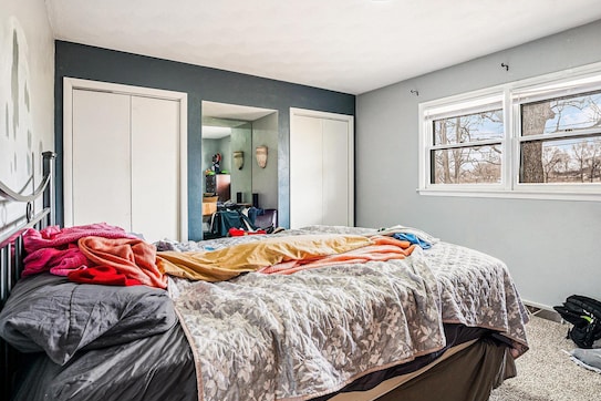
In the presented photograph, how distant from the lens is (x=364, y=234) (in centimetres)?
248

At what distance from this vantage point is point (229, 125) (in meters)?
4.94

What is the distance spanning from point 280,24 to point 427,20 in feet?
3.93

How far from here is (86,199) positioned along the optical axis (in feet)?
10.8

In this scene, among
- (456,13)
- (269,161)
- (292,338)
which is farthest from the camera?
(269,161)

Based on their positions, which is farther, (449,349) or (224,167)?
(224,167)

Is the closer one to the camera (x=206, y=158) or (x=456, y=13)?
(x=456, y=13)

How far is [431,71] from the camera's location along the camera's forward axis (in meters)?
3.94

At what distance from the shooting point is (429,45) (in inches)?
126

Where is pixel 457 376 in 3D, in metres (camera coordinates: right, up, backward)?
(0.76, -0.84, -1.64)

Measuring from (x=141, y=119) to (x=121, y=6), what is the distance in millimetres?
1212

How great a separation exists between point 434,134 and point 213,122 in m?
2.95

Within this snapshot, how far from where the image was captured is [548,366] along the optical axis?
2255 millimetres

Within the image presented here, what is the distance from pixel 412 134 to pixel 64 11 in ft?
11.9

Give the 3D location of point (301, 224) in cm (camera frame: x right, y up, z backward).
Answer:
(2, -32, -466)

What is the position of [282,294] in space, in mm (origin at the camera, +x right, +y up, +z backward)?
(-67, -363, -1337)

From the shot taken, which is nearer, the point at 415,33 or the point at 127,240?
the point at 127,240

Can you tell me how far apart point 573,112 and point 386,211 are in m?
2.27

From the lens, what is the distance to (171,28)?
2.86 meters

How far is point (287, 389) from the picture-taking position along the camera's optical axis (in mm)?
1042

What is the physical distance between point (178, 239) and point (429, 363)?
9.69 ft

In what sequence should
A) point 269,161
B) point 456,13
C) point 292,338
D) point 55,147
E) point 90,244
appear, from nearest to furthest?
point 292,338
point 90,244
point 456,13
point 55,147
point 269,161

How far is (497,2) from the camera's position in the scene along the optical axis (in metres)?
2.40
